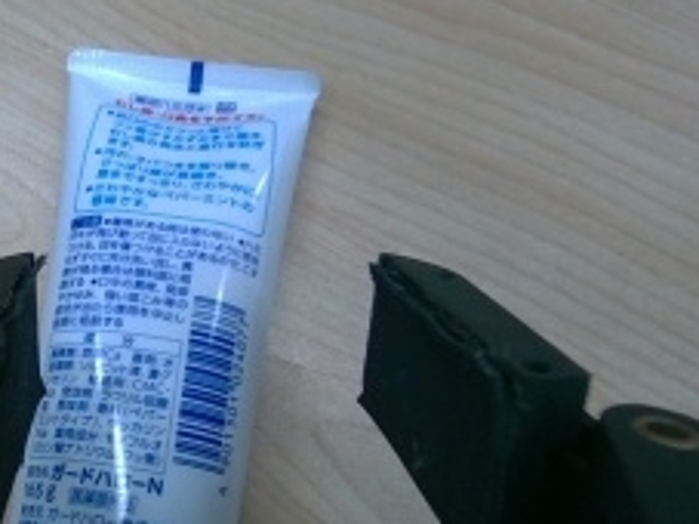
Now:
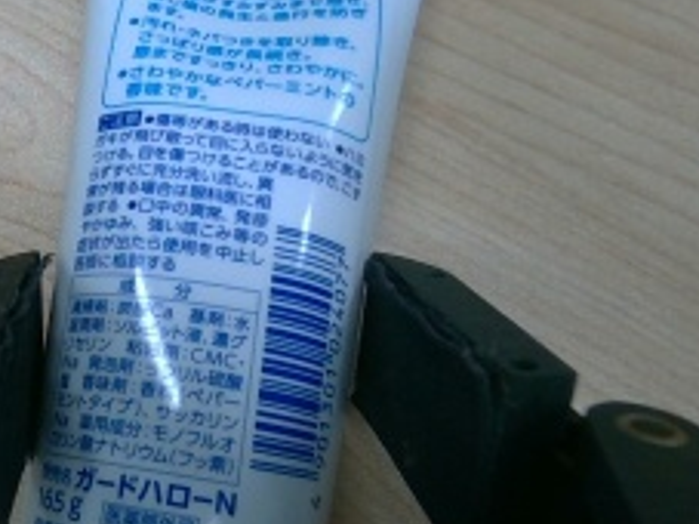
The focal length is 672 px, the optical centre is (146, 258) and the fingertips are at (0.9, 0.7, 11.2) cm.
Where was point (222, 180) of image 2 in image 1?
[157, 264]
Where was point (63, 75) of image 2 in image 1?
[47, 186]
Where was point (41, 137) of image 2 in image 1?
[30, 232]
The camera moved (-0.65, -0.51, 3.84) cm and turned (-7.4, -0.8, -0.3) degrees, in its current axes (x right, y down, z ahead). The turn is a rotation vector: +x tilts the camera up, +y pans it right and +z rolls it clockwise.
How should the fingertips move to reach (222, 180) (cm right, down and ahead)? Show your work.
Same point in image 1: (157, 264)
Lens distortion: small
Corrected for the turn = (157, 264) rotated by (7.4, 0.8, 0.3) degrees = (167, 177)
Disparity in x = 167 - 222 = -55 px
Pixels from centre = 167 - 146 = 21 px
Depth = (focal length * move right - pixels from centre * move ahead) / disparity = (672 * (-0.65) - 21 * 3.84) / (-55) = (-436.8 - 80.64) / (-55) = -517.44 / (-55) = 9.4 cm
Right of the camera = (x - centre x) * depth / focal length = (222 - 146) * 9.4 / 672 = 1.1 cm
Down from the camera = (y - centre y) * depth / focal length = (180 - 258) * 9.4 / 672 = -1.1 cm
Offset = (right, down, depth) - fingertips = (1.1, -1.1, 9.4) - (0.9, 0.7, 11.2) = (0.2, -1.8, -1.8) cm
Is that point where the fingertips would close? no
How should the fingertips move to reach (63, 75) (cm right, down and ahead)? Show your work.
Same point in image 1: (47, 186)
Lens distortion: small
Corrected for the turn = (47, 186) rotated by (7.4, 0.8, 0.3) degrees = (55, 96)
Disparity in y = 96 - 75 = 21 px
Pixels from centre = 96 - 258 = -162 px
Depth = (focal length * move down - pixels from centre * move ahead) / disparity = (672 * (-0.51) - (-162) * 3.84) / 21 = (-342.72 - (-622.08)) / 21 = 279.36 / 21 = 13.3 cm
Right of the camera = (x - centre x) * depth / focal length = (63 - 146) * 13.3 / 672 = -1.6 cm
Down from the camera = (y - centre y) * depth / focal length = (75 - 258) * 13.3 / 672 = -3.6 cm
Offset = (right, down, depth) - fingertips = (-1.6, -3.6, 13.3) - (0.9, 0.7, 11.2) = (-2.5, -4.3, 2.1) cm
Is that point where the fingertips would close? no
